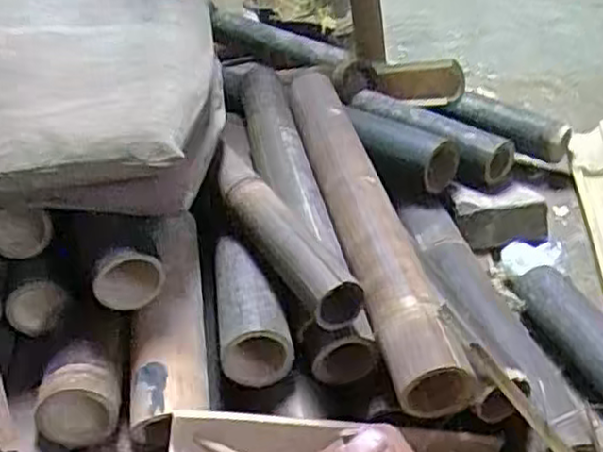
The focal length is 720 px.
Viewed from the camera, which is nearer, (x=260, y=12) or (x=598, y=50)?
(x=260, y=12)

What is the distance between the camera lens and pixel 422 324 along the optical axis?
632 mm

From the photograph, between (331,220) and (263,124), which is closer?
(331,220)

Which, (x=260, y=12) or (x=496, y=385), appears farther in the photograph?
(x=260, y=12)

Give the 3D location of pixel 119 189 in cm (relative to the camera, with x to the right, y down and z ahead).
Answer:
(-16.8, -3.4, 65.9)

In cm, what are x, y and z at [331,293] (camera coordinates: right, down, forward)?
(2.6, 5.9, 62.9)

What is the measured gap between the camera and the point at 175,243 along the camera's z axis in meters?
0.734

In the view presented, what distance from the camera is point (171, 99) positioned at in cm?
68.0

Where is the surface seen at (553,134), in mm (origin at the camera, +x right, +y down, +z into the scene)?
(357, -130, 1043)

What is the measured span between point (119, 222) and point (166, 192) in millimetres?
74

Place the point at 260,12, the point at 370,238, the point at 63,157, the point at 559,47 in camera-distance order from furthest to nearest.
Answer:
the point at 559,47 > the point at 260,12 > the point at 370,238 > the point at 63,157

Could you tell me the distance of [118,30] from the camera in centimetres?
75.8

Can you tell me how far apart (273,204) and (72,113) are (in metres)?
0.209

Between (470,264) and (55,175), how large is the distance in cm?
46.4

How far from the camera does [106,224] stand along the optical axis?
2.330 ft

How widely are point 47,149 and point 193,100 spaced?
165 mm

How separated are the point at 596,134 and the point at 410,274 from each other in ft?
1.786

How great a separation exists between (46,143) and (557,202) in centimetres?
69.7

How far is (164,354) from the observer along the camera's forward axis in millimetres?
651

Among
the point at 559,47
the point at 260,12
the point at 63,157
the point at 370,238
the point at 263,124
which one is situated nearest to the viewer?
the point at 63,157

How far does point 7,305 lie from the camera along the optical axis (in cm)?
73.8

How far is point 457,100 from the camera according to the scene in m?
1.036

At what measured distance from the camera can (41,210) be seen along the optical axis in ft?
2.258
